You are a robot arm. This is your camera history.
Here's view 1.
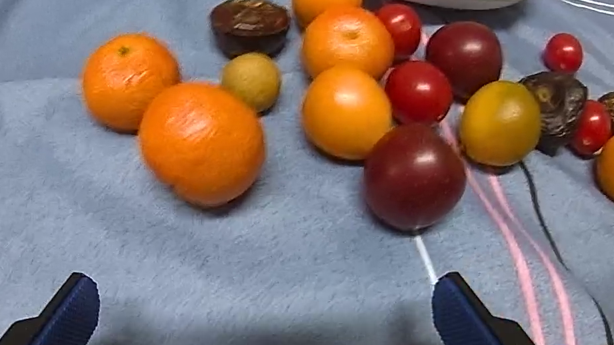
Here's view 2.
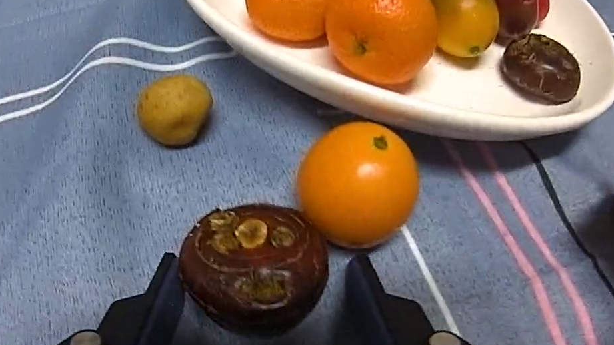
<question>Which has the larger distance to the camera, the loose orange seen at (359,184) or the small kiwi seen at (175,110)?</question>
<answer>small kiwi</answer>
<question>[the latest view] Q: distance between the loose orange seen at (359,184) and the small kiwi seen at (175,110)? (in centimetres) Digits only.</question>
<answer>7.0</answer>
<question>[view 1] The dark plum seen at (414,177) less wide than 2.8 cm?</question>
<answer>No</answer>
